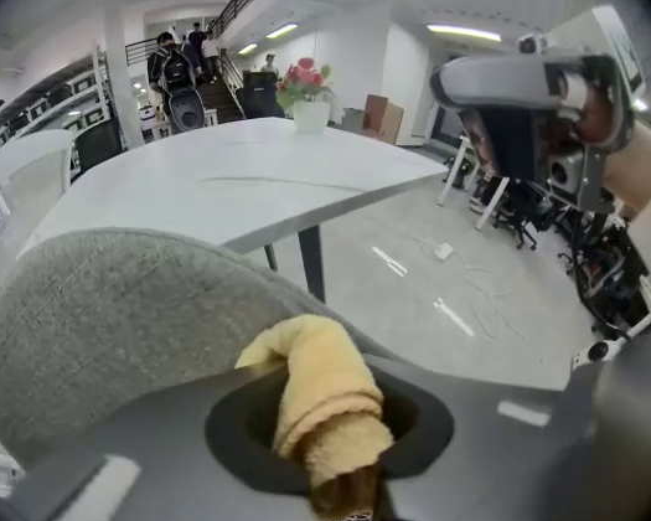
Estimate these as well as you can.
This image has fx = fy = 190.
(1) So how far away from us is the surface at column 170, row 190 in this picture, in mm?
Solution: about 149 mm
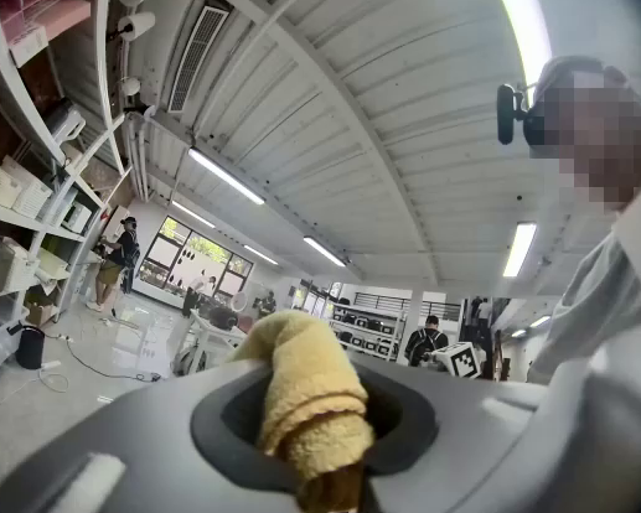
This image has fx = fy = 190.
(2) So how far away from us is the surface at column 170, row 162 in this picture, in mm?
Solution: about 2762 mm
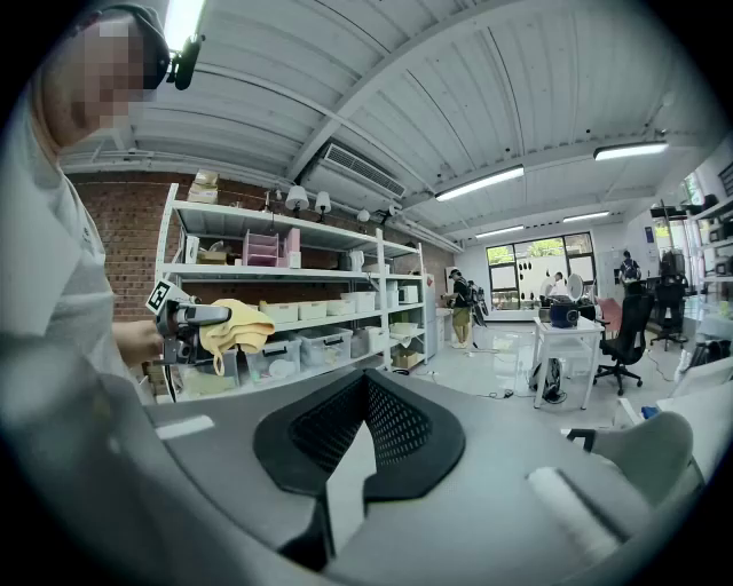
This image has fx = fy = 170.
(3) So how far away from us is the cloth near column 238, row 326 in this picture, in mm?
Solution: about 231 mm
